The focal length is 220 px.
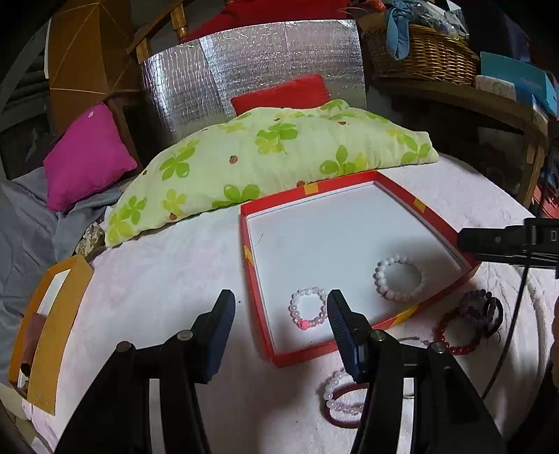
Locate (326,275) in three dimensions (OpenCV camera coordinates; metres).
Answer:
(0.055, 0.041, 0.245)

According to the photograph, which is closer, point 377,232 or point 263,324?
point 263,324

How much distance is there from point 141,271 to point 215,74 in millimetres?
871

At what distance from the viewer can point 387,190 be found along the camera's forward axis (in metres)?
0.35

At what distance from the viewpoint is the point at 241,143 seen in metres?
0.42

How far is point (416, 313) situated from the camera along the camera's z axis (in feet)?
0.57

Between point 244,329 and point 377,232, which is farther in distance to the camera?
point 377,232

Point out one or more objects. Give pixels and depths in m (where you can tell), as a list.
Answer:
- orange box (52, 314)
- green-leaf pillow (266, 154): 0.412 m
- red bead bracelet (441, 337)
- wicker basket (423, 52)
- magenta cushion (84, 157)
- red tray (250, 259): 0.261 m

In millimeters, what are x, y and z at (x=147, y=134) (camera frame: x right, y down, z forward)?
(-615, -495, 777)

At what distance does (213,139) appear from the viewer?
0.44 metres

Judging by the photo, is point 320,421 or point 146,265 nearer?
point 320,421

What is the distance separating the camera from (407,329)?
17.3cm

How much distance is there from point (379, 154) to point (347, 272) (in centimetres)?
33.1

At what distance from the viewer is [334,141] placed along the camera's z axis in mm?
410

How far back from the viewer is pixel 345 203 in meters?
0.35

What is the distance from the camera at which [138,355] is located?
6.8 centimetres

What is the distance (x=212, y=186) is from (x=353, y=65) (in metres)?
0.89

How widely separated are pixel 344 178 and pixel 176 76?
899 millimetres
